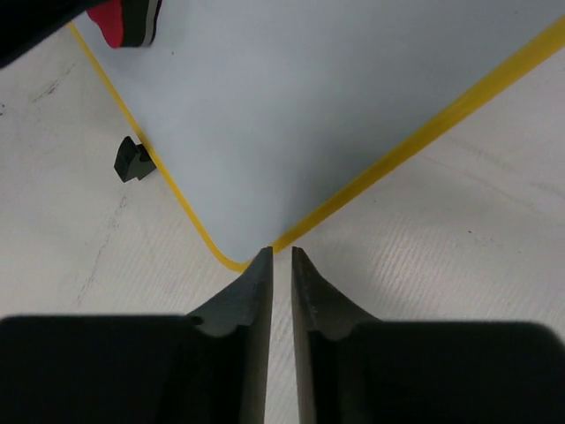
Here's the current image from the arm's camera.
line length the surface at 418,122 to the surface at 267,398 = 7in
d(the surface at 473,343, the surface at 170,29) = 7in
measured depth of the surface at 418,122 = 5in
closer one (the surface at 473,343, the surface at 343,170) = The surface at 473,343
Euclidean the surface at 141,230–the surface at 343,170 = 6in
